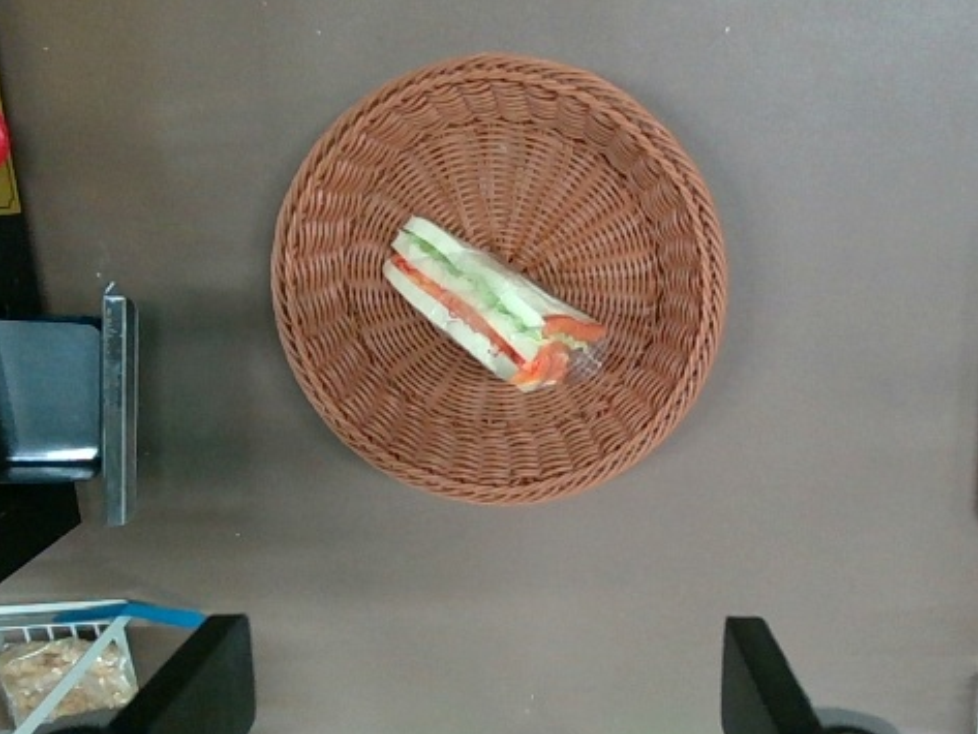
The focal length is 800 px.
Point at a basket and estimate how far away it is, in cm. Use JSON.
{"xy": [352, 156], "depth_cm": 50.6}
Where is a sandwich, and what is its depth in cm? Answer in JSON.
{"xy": [491, 300], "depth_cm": 47.2}
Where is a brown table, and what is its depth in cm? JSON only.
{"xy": [879, 34], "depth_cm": 52.2}
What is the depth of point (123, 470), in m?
0.528
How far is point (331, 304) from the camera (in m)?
0.552
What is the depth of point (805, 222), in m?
0.557
